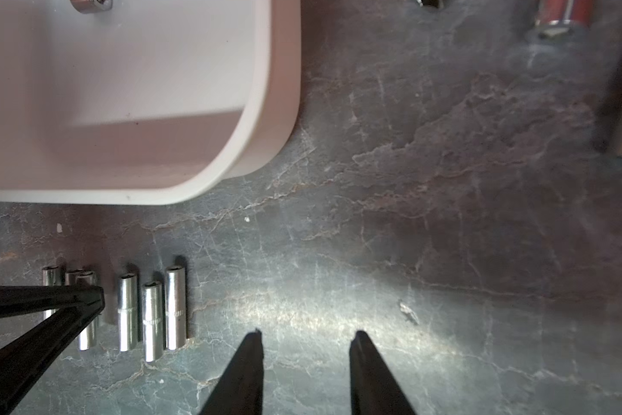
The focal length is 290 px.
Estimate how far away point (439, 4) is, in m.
0.125
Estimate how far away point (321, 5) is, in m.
0.152
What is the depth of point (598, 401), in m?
0.119
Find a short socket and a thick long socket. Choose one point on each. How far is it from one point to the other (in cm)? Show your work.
Short socket: pixel (153, 289), depth ≈ 18.9 cm
Thick long socket: pixel (176, 273), depth ≈ 18.2 cm
Difference across the image ≈ 2.2 cm
Depth difference = 18.9 − 18.2 = 0.7 cm
Straight-line distance = √(difference across the image² + depth difference²) = √(2.2² + 0.7²) = 2.3 cm
